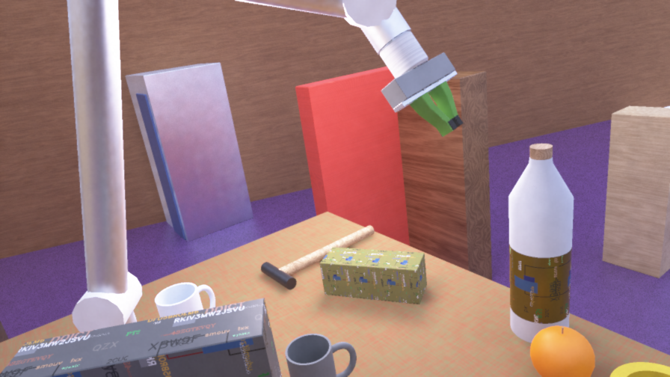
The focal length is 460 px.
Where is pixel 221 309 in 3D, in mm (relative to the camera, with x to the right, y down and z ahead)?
(-98, 105, 396)

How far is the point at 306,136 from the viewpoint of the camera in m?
1.963

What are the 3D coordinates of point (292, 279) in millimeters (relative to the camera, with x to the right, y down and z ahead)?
(-91, 193, 970)

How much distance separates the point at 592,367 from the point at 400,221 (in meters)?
1.685

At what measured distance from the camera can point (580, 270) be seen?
221.4 centimetres

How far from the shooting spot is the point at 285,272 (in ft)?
3.276

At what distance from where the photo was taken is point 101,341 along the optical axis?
14.78 inches

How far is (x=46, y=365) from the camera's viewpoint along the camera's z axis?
35.5 cm

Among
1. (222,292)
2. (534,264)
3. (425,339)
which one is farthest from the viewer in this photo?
(222,292)

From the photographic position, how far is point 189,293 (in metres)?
0.852

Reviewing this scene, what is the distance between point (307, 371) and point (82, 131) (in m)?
0.430

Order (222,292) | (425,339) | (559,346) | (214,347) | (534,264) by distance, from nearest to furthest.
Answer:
(214,347) → (559,346) → (534,264) → (425,339) → (222,292)

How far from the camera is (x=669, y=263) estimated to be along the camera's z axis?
210.6 cm

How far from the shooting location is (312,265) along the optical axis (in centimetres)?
106.3

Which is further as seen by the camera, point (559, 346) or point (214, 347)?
point (559, 346)

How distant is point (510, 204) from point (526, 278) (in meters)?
0.116

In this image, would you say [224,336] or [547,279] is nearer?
[224,336]

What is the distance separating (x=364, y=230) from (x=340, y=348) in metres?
0.504

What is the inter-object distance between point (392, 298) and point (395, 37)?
1.618 feet

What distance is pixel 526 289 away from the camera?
0.698m

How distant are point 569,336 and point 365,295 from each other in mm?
381

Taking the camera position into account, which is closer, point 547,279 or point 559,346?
point 559,346

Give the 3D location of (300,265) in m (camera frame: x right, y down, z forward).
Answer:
(-0.079, 0.175, 1.032)
